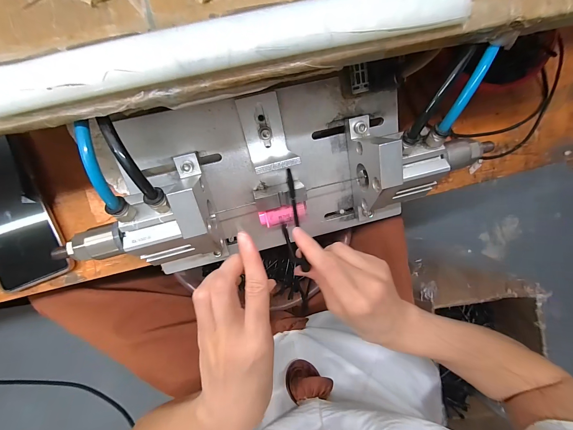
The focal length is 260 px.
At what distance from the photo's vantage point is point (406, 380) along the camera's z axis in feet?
1.157

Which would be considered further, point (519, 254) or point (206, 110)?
point (519, 254)

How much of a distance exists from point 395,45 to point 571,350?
190.8cm

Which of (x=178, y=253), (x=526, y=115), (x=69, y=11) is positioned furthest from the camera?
(x=526, y=115)

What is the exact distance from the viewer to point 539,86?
32.3cm

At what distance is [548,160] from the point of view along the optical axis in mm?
333

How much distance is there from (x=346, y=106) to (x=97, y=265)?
1.055 ft

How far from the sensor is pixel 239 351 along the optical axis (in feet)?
0.590

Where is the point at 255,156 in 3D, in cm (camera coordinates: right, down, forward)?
(-3.0, -5.7, 25.1)

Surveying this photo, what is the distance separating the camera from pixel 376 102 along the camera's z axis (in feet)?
0.856

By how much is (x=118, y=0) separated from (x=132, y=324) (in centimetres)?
38.9

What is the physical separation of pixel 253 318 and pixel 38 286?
0.273 m

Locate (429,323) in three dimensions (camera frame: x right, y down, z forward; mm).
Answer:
(144, 109, 263)

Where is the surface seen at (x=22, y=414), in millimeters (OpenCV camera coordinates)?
(-1520, 1146, 1501)

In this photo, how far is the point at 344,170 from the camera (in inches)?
10.91

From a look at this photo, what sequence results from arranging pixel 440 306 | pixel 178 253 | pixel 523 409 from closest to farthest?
pixel 178 253
pixel 523 409
pixel 440 306

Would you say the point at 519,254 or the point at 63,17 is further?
the point at 519,254

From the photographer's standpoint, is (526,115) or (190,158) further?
(526,115)

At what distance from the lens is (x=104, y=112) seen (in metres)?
0.161

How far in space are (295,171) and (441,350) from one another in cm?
23.5

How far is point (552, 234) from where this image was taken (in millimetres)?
1189

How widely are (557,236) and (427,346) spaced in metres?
1.418

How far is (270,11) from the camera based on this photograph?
0.150 metres
